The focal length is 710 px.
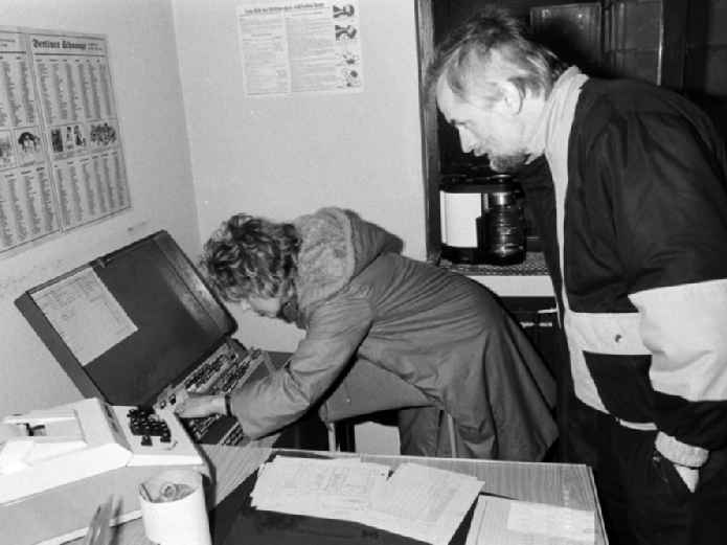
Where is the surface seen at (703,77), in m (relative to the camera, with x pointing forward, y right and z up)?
(4.04, 1.95, 1.12)

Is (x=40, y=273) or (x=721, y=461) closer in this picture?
(x=721, y=461)

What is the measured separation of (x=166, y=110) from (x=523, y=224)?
128 cm

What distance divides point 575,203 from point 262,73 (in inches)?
63.4

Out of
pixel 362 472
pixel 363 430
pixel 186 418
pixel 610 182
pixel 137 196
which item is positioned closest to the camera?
pixel 610 182

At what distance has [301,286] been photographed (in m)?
1.66

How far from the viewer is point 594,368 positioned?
4.14 feet

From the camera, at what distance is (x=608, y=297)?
3.90 feet

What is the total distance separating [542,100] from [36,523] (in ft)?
3.65

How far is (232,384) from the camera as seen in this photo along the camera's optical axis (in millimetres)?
1982

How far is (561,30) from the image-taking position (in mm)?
2391

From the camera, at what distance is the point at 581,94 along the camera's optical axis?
116 cm

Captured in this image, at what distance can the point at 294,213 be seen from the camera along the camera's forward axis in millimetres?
2599

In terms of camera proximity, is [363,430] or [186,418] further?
[363,430]

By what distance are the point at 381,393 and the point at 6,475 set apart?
0.95 metres

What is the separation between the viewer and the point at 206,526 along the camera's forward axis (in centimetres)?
117

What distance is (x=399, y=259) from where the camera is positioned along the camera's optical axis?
73.0 inches

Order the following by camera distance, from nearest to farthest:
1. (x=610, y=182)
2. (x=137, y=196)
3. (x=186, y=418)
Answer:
(x=610, y=182) < (x=186, y=418) < (x=137, y=196)

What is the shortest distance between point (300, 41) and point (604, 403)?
1665 mm

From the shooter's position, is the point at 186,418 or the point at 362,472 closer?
the point at 362,472

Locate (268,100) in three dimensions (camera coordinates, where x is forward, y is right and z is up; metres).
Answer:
(2.51, -0.33, 0.60)

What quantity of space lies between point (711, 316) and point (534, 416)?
0.94 metres

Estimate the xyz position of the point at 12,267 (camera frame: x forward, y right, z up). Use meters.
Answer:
(1.67, -0.81, 0.01)
